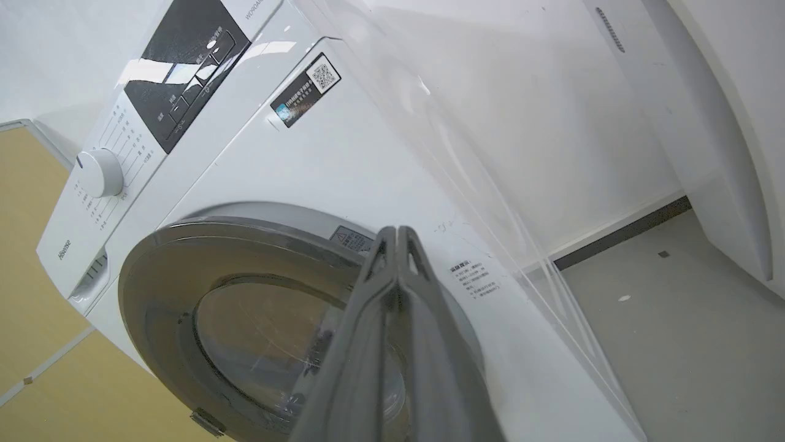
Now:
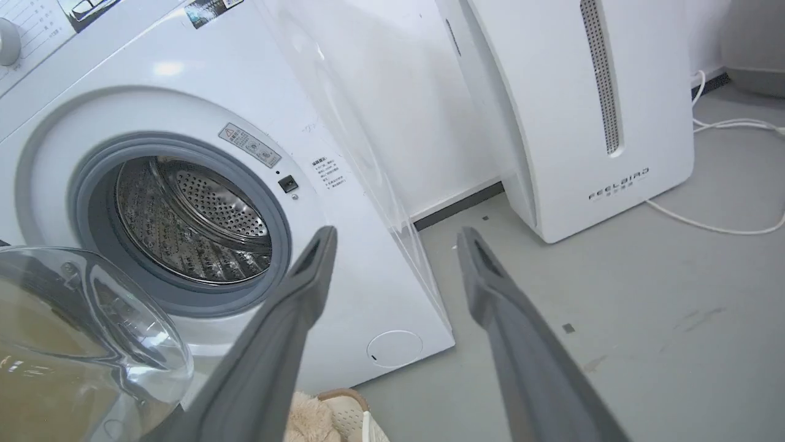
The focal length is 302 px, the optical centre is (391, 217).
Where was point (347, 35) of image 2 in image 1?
[451, 58]
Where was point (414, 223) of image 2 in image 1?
[555, 262]
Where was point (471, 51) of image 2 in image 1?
[655, 44]
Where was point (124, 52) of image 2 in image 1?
[216, 168]
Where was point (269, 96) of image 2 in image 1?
[386, 194]
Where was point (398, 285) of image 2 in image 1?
[579, 407]
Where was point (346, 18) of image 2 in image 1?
[449, 39]
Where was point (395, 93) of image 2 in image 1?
[518, 111]
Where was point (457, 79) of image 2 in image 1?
[604, 77]
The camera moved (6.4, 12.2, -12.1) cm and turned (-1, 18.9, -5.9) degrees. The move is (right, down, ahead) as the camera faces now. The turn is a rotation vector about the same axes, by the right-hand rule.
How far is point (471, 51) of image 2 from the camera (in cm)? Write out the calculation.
Match in image 1: (655, 44)
Lens distortion: too large to triangulate
Depth ≈ 57.6 cm
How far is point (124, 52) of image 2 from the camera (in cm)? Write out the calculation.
Match in image 1: (216, 168)
Lens distortion: too large to triangulate
Depth ≈ 34.9 cm
